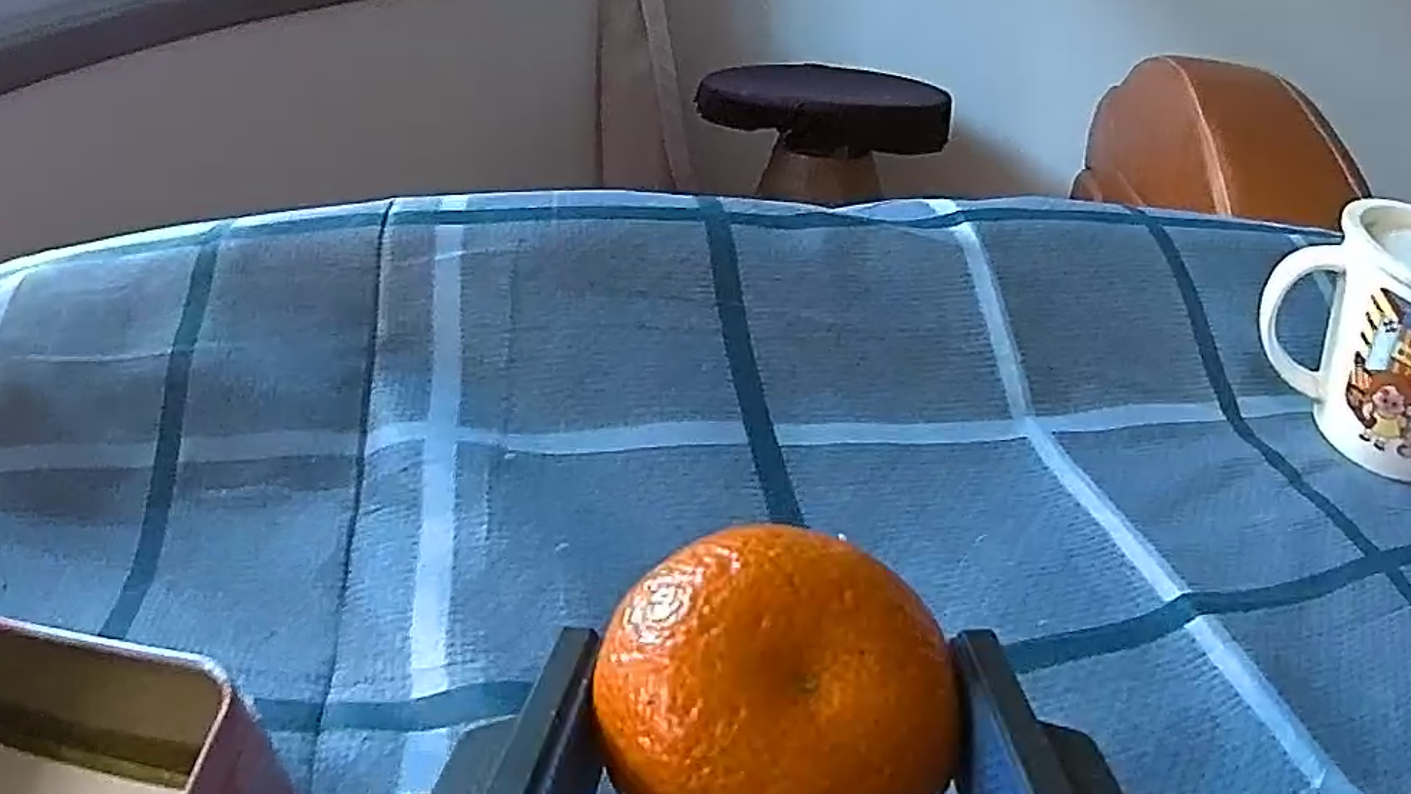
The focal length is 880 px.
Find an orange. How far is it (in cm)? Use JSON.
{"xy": [772, 687], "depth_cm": 9.5}
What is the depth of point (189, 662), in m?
0.136
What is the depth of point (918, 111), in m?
1.910
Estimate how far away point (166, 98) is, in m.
1.001
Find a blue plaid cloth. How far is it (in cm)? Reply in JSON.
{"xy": [358, 453], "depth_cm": 26.7}
